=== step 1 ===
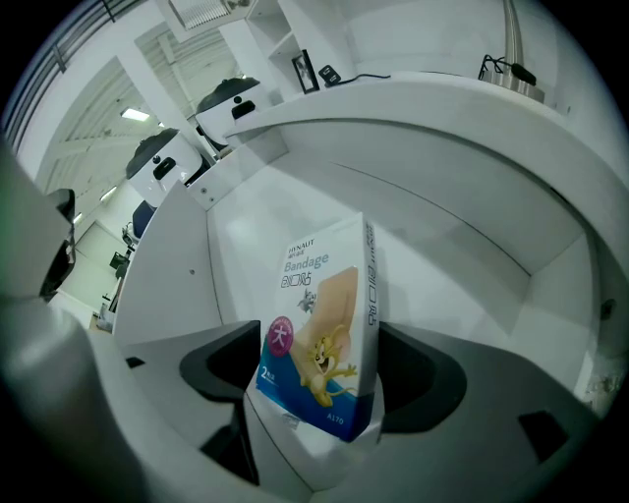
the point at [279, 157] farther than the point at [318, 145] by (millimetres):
119
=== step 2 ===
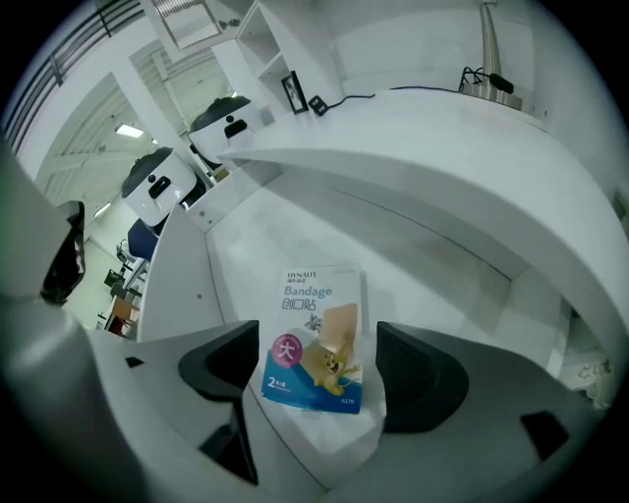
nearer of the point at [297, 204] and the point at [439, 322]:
point at [439, 322]
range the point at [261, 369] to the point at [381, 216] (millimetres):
240
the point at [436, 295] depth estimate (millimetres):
116
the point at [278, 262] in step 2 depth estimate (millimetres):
208
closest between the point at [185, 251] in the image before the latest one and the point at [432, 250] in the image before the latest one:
point at [432, 250] in the image before the latest one
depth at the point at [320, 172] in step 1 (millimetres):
245
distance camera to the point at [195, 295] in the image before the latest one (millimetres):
139
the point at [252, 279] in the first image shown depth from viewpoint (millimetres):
170
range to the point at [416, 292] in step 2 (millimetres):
126
